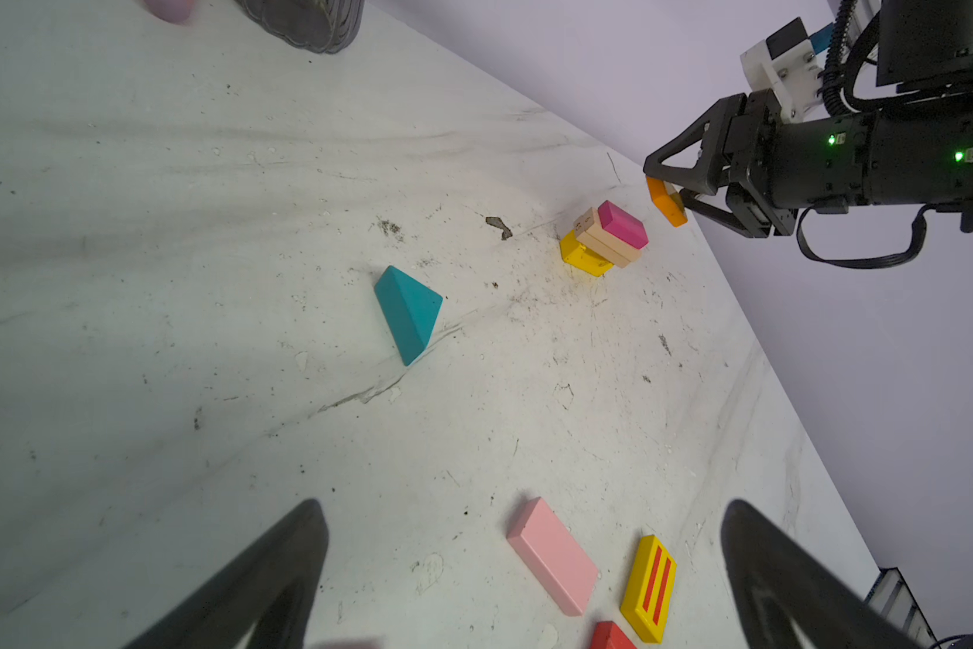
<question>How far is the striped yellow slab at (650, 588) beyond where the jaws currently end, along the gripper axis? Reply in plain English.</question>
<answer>Close to 102 mm.</answer>
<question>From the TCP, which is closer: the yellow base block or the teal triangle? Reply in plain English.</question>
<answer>The teal triangle — that one's closer.</answer>
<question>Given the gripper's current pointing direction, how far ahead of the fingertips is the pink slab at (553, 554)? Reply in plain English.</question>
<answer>91 mm forward.</answer>
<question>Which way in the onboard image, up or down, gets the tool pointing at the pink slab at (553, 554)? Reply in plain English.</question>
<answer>The gripper should go down.</answer>
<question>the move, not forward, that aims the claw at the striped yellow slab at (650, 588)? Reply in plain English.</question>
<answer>Slide 88 mm to the right and 209 mm down.</answer>
